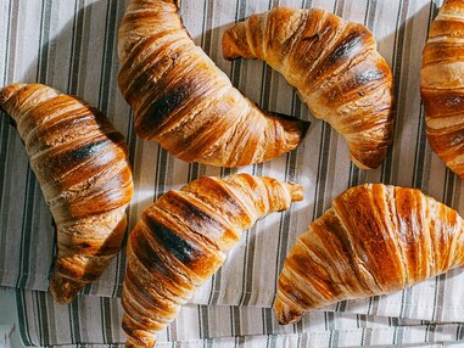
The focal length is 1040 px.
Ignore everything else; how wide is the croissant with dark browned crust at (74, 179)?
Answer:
60 millimetres.
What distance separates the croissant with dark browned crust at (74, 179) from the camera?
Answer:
683 millimetres.
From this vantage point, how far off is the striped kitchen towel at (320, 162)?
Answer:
727 millimetres.
